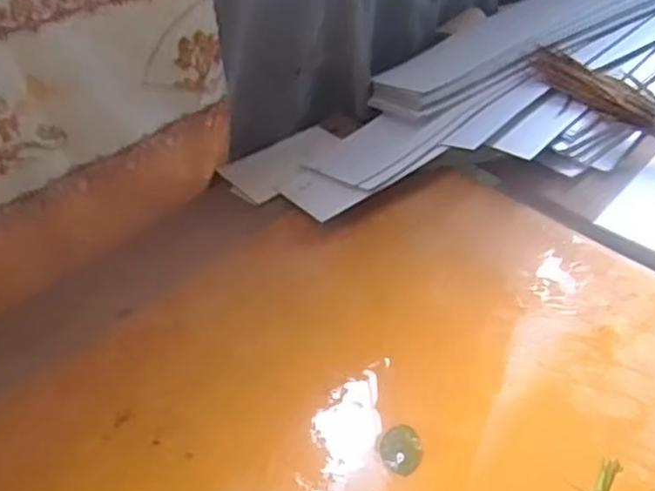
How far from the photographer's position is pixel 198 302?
32.91 inches

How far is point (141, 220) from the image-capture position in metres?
0.932

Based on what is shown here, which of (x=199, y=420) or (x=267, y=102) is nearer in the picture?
(x=199, y=420)

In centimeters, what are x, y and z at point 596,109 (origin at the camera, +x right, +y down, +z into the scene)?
(39.0, -19.4, 96.1)

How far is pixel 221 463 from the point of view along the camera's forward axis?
2.228 ft

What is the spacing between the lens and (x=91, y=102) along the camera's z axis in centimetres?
82.8

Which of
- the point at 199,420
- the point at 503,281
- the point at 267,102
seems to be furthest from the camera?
the point at 267,102

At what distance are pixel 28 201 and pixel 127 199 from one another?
4.42 inches

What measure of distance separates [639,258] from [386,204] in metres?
0.338

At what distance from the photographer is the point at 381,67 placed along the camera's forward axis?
1101 mm

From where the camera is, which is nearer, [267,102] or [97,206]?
[97,206]

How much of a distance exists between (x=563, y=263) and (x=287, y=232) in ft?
1.159

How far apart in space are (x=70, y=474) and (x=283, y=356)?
0.233 m

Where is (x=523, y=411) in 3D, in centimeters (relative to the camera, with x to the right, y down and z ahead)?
(21.6, 18.3, 69.8)

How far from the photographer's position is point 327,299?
829mm

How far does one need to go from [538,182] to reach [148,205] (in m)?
0.502

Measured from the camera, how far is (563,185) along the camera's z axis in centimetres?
91.4

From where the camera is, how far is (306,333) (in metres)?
0.797

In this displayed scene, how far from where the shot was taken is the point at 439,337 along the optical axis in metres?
0.788

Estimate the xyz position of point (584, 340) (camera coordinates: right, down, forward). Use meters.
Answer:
(0.303, 0.112, 0.747)

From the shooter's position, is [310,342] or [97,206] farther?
[97,206]

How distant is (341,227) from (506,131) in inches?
10.61

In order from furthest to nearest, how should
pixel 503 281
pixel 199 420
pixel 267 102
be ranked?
pixel 267 102 > pixel 503 281 > pixel 199 420
